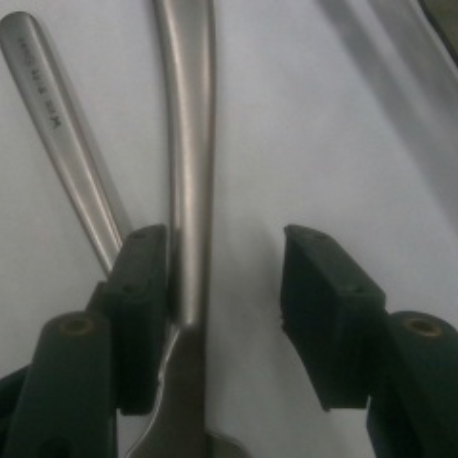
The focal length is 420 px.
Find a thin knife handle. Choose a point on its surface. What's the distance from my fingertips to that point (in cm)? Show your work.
Where the fingertips would meet: pixel (221, 253), depth ~ 11.2 cm
Thin knife handle: pixel (21, 37), depth ~ 12.2 cm
Forward = object depth - fingertip depth = 12.2 - 11.2 = 1.0 cm
Right of the fingertips ~ -5.8 cm
Down from the fingertips ~ -6.3 cm
Total distance = sqrt(forward**2 + right**2 + down**2) = sqrt(1.0**2 + (-5.8)**2 + (-6.3)**2) = 8.6 cm
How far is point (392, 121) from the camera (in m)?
0.121
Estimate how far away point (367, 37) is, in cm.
12.2
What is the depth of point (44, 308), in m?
0.119
